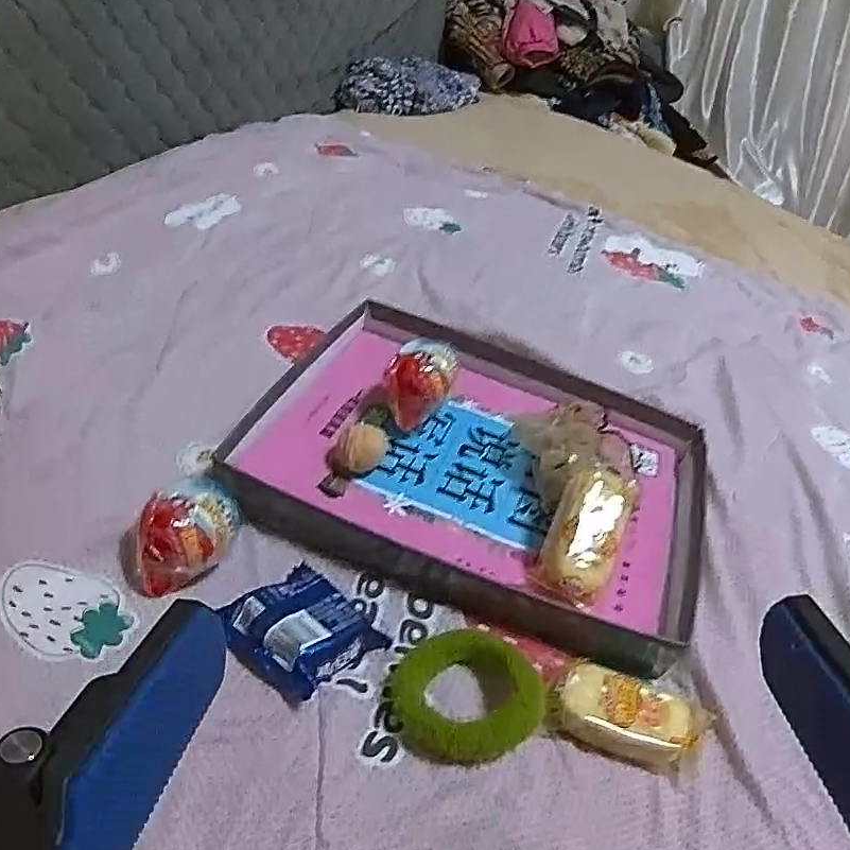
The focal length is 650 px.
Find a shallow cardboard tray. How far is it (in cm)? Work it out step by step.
Pixel: (678, 522)
Endpoints: (264, 394), (700, 566)
Size in pixels = sqrt((700 - 264)^2 + (566 - 394)^2) = 469 px
Actual size ≈ 31.9 cm
Depth = focal length * actual size / size in pixels = 650 * 31.9 / 469 = 44.2 cm
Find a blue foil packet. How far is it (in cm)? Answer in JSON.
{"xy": [298, 625], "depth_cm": 30.0}
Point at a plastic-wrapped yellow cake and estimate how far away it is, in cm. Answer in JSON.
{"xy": [629, 714], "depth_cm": 30.5}
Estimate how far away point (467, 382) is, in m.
0.533
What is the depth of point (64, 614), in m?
0.272
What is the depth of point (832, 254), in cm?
129.3
